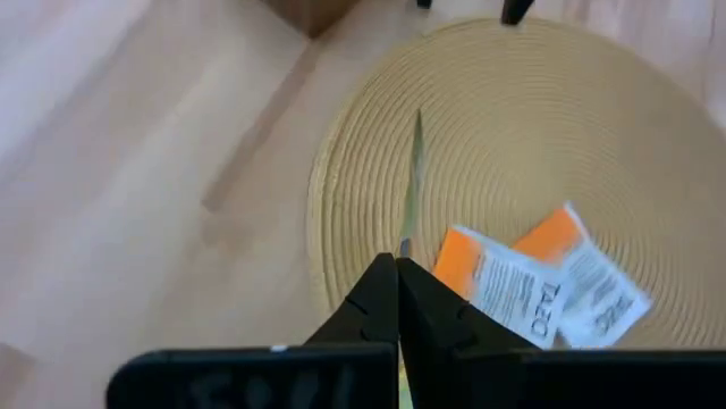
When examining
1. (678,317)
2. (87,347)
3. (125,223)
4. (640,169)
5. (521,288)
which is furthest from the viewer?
(640,169)

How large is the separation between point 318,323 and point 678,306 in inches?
9.20

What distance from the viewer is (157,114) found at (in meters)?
0.21

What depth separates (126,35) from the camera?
0.22 m

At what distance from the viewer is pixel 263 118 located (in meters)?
0.23

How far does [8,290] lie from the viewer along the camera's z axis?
17.1 cm

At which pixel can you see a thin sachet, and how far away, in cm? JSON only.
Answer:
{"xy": [513, 289], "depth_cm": 21.0}

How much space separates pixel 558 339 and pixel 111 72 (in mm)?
304

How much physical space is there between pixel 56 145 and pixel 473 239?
238 mm

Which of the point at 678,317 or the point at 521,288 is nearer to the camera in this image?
the point at 521,288

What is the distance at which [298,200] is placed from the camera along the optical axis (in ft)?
0.69

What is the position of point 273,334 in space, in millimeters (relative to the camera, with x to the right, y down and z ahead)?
(-47, 64, 186)

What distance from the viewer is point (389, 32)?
0.872 ft

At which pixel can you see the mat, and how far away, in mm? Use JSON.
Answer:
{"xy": [533, 136], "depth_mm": 259}

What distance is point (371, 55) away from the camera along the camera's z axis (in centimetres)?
25.6

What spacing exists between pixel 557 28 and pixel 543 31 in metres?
0.01

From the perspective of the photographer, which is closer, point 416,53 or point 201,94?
point 201,94

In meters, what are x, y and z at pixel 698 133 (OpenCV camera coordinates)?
(0.269, -0.060, 0.294)

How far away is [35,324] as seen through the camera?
16.8cm
